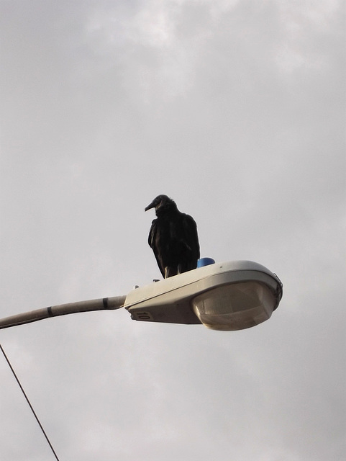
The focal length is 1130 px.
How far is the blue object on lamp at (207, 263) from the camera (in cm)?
527.0
